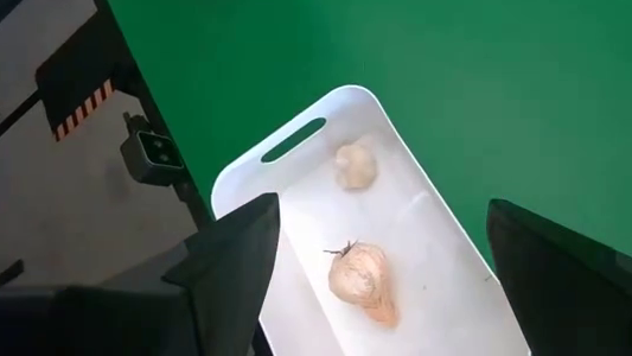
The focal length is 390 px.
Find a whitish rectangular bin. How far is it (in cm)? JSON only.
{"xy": [395, 215], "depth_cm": 30.9}
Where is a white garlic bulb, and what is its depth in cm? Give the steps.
Pixel: (353, 159)
Edge pixels: (353, 144), (359, 189)
Span in the image = √((359 − 353)² + (189 − 144)²) = 45 px
Physical span ≈ 3.7 cm
Distance from the camera = focal length × physical span ÷ span in the image = 390 × 3.7 ÷ 45 = 32.1 cm
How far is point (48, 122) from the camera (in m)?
1.84
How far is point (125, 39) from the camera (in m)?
0.48
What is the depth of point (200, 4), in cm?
44.7
